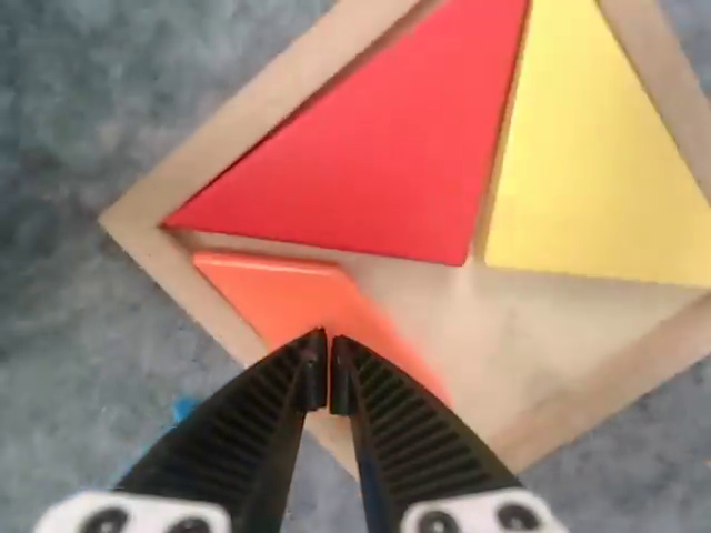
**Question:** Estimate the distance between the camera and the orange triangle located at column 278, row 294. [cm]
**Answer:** 12.3 cm

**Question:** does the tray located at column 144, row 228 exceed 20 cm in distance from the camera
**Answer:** no

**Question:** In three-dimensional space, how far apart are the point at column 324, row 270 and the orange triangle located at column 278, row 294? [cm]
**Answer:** 1.3 cm

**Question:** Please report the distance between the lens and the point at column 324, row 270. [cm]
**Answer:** 12.2 cm

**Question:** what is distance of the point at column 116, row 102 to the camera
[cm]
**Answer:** 11.4 cm

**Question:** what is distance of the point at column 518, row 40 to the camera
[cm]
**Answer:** 10.6 cm

